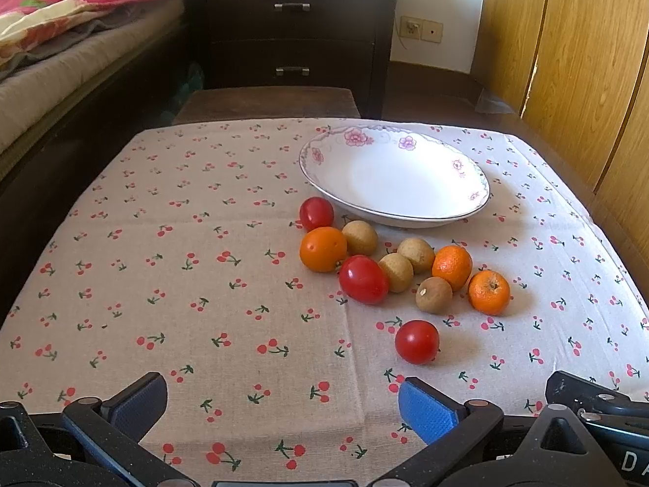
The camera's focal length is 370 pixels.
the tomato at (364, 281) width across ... 1.4 inches
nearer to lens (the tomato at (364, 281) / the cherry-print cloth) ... The tomato
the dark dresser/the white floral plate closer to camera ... The white floral plate
